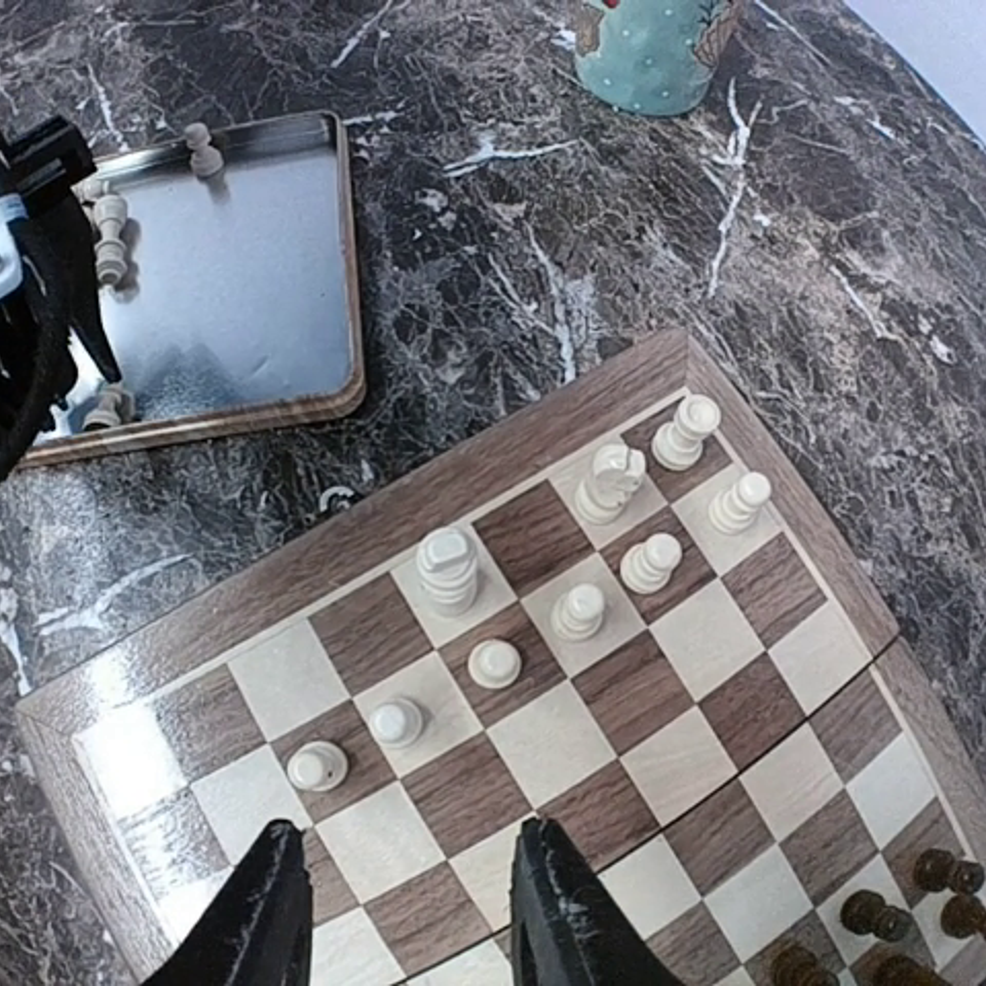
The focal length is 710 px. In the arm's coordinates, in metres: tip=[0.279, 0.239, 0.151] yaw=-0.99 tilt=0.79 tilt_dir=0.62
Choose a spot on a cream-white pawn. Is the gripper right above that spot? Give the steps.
Cream-white pawn: at (680, 440)
Going straight down, the gripper lands at: (427, 793)
Gap right in the picture ~ 0.085 m
Gap up in the picture ~ 0.108 m
Picture right, in the arm's axes = (cos(yaw), sin(yaw)) = (cos(-0.99), sin(-0.99)) = (0.549, -0.836)
Picture up, in the arm's axes = (-sin(yaw), cos(yaw)) = (0.836, 0.549)
Move = gap right * picture right + gap up * picture up = 0.085 * (0.549, -0.836) + 0.108 * (0.836, 0.549) = (0.137, -0.012) m
Target = tip + move = (0.279, 0.239) + (0.137, -0.012) = (0.416, 0.227) m
Distance to move = sqrt(0.137**2 + (-0.012)**2) = 0.138 m
Lined up (within 0.02 m)? 0.138 >= 0.02, so no
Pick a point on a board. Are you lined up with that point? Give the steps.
Board: at (744, 750)
Going straight down, the gripper lands at: (427, 793)
Gap right in the picture ~ 0.103 m
Gap up in the picture ~ 0.007 m
Picture right, in the arm's axes = (cos(yaw), sin(yaw)) = (cos(-0.99), sin(-0.99)) = (0.549, -0.836)
Picture up, in the arm's axes = (-sin(yaw), cos(yaw)) = (0.836, 0.549)
Move = gap right * picture right + gap up * picture up = 0.103 * (0.549, -0.836) + 0.007 * (0.836, 0.549) = (0.062, -0.082) m
Target = tip + move = (0.279, 0.239) + (0.062, -0.082) = (0.341, 0.157) m
Distance to move = sqrt(0.062**2 + (-0.082)**2) = 0.103 m
Lined up (within 0.02 m)? 0.103 >= 0.02, so no
